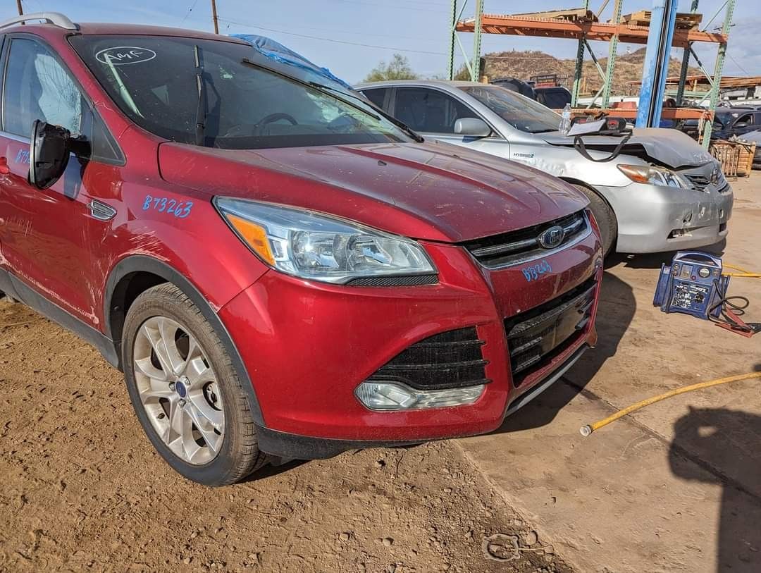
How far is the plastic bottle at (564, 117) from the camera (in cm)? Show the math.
Opposite edges: (566, 104), (564, 135)
Actual size ~ 28.1 cm
Size in pixels = sqrt((566 - 564)**2 + (135 - 104)**2) = 31 px
Focal length ~ 550 px
Depth = focal length * actual size / size in pixels = 550 * 28.1 / 31 = 498.5 cm
